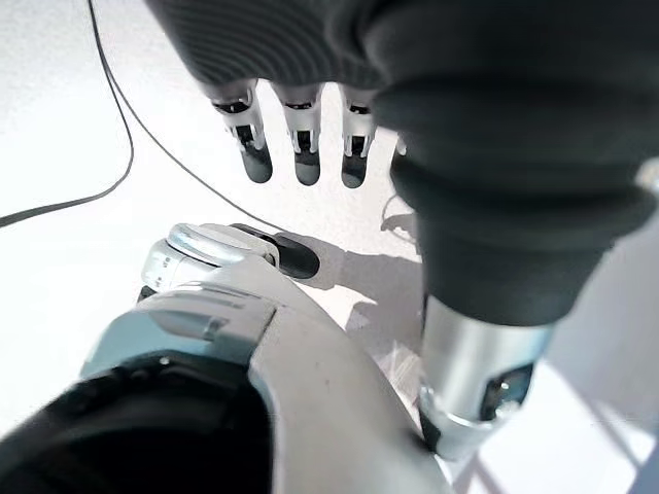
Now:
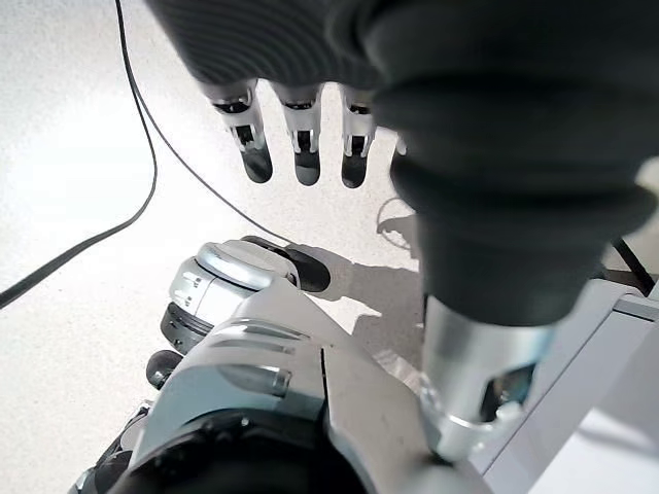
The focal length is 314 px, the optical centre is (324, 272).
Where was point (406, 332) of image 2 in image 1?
[404, 321]
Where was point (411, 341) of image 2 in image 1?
[407, 326]
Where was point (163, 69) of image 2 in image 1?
[136, 59]
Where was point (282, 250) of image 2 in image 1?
[270, 237]
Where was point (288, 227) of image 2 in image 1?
[275, 216]
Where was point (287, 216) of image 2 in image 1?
[273, 205]
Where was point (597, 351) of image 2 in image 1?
[596, 324]
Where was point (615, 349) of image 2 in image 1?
[614, 321]
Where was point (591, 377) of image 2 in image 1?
[591, 351]
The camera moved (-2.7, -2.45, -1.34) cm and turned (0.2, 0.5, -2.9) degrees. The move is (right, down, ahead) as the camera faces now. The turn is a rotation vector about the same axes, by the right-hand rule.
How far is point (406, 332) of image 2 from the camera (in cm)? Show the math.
In image 1: (404, 321)
Lens distortion: small
With the camera's turn undone = (404, 321) rotated by (-0.2, -0.5, 2.9) degrees = (399, 326)
Shift in x = 399 − 406 = -7 px, too small to triangulate
Estimated depth ≈ 75.1 cm
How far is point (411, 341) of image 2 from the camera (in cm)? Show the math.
In image 1: (407, 326)
Lens distortion: small
With the camera's turn undone = (407, 326) rotated by (-0.2, -0.5, 2.9) degrees = (401, 331)
Shift in x = 401 − 411 = -10 px
Pixels from centre = 401 − 324 = 77 px
Depth = (focal length × move right − pixels from centre × move ahead) ÷ shift = (314 × (-2.7) − 77 × (-1.34)) ÷ (-10) = (-847.8 − (-103.18)) ÷ (-10) = -744.62 ÷ (-10) = 74.5 cm
